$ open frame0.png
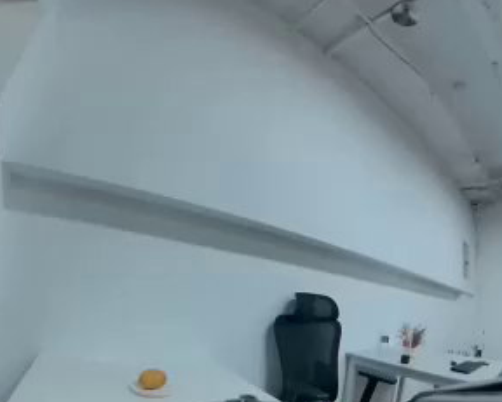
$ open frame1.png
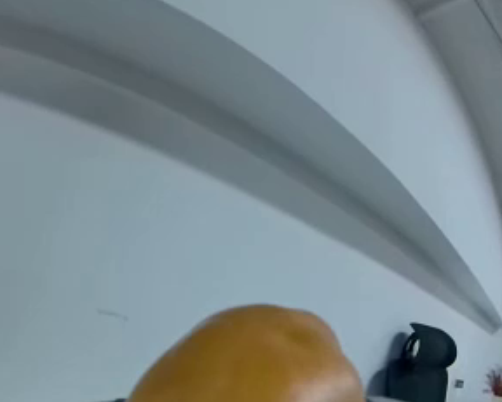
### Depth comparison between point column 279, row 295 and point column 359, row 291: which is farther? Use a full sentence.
In this photo, of point column 279, row 295 and point column 359, row 291, the more distant one is point column 359, row 291.

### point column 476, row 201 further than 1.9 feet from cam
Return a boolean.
True

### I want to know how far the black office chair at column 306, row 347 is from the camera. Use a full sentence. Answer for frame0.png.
Seen from the camera, the black office chair at column 306, row 347 lies at a depth of 4.3 feet.

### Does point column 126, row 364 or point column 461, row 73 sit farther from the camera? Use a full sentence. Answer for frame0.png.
Between point column 461, row 73 and point column 126, row 364, the one that lies farther from the camera is point column 461, row 73.

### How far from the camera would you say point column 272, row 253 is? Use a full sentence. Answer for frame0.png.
From where the picture was taken, point column 272, row 253 is about 4.9 feet away.

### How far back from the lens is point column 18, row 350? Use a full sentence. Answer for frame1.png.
The range from the camera to point column 18, row 350 is 0.8 feet.

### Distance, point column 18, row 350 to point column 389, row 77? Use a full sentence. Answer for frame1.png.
Point column 18, row 350 and point column 389, row 77 sit about 3.6 feet from each other.

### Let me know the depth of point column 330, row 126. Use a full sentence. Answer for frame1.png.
The camera sees point column 330, row 126 at a depth of 1.7 feet.

